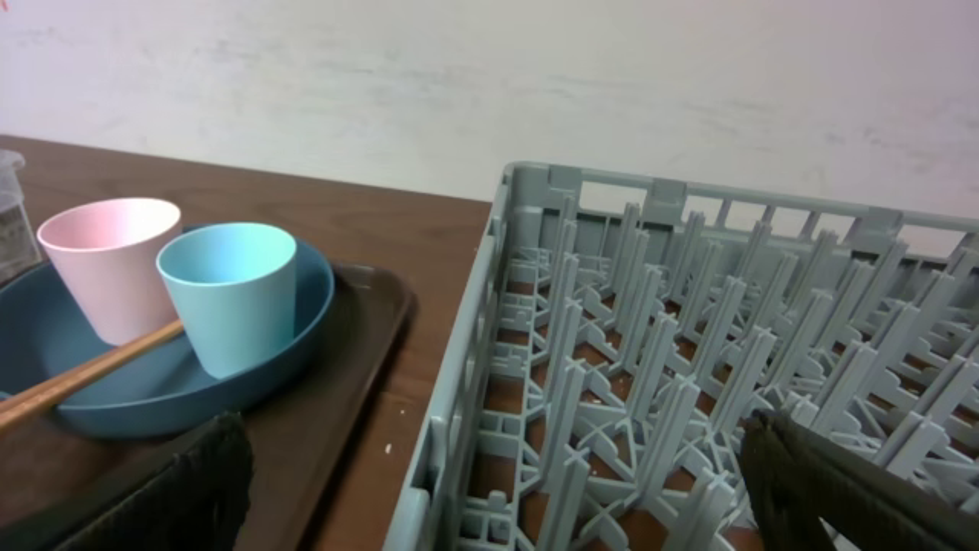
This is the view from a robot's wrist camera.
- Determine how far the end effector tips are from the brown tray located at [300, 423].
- 24.3 centimeters away.
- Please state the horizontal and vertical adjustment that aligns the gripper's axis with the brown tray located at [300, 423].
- Shift 11.4 centimeters to the left and 13.8 centimeters down.
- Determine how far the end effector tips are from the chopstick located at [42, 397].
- 24.7 centimeters away.
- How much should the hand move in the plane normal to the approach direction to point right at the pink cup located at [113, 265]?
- To line the gripper up with the pink cup located at [113, 265] in its own frame, it should move 22.1 centimeters to the left and 4.6 centimeters down.
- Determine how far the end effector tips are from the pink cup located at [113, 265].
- 29.8 centimeters away.
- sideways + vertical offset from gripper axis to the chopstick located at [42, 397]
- In the gripper frame, pointing the fingers straight at the chopstick located at [42, 397] calls for a shift of 20.7 centimeters to the left and 7.6 centimeters down.
